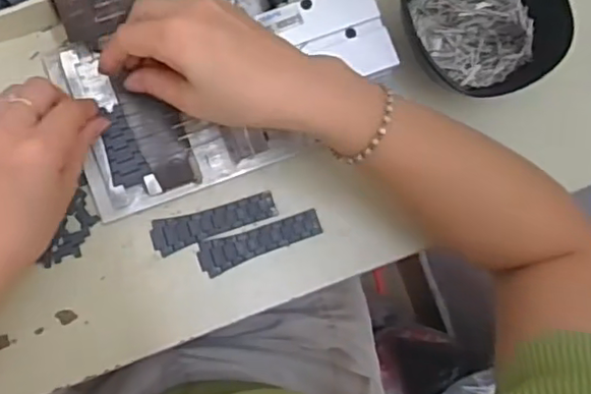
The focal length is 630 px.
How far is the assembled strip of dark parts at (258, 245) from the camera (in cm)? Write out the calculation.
Edge pixels: (198, 262), (319, 219)
Physical size ≈ 8.6 cm
Size in pixels = √((319 - 198)² + (262 - 219)²) = 128 px
Distance = focal length · physical size / size in pixels = 630 · 8.6 / 128 = 42.3 cm
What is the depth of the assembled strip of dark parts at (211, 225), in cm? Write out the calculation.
Edge pixels: (151, 241), (274, 203)
Physical size ≈ 8.7 cm
Size in pixels = √((274 - 151)² + (241 - 203)²) = 129 px
Distance = focal length · physical size / size in pixels = 630 · 8.7 / 129 = 42.5 cm
